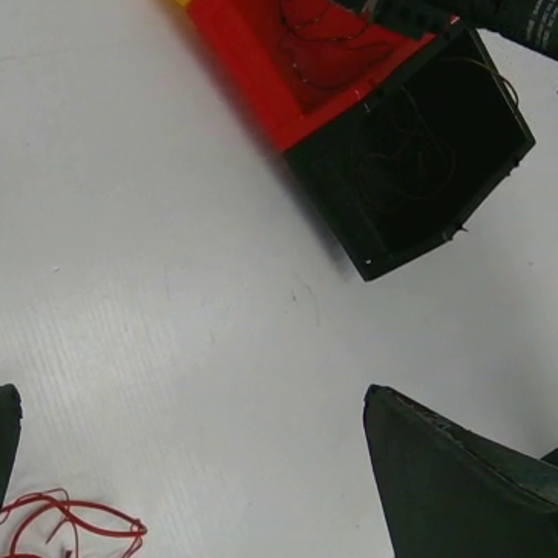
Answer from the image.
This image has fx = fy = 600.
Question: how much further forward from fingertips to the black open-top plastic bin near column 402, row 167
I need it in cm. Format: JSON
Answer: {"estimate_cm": 35.3}

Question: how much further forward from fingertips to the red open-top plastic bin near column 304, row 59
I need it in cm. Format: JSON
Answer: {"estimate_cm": 39.0}

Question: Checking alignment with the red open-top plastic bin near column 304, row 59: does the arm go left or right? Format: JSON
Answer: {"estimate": "right"}

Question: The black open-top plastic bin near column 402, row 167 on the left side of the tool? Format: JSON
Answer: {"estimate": false}

